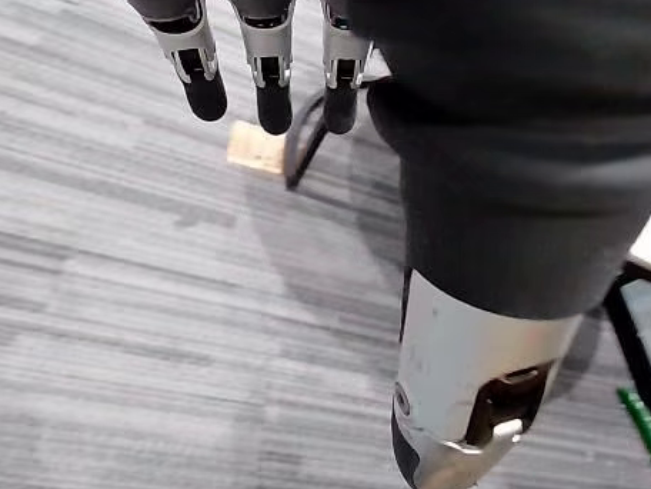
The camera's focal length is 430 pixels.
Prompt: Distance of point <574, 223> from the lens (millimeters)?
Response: Somewhere near 73 millimeters.

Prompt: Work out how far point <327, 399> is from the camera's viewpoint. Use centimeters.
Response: Estimated at 67.5 centimeters.

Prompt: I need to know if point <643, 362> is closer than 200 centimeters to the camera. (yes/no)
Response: Yes.

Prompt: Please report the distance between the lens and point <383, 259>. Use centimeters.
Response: Maybe 85.5 centimeters.

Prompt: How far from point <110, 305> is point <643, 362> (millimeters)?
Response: I get 951 millimeters.

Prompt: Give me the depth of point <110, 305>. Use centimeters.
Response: The depth is 62.0 centimeters.

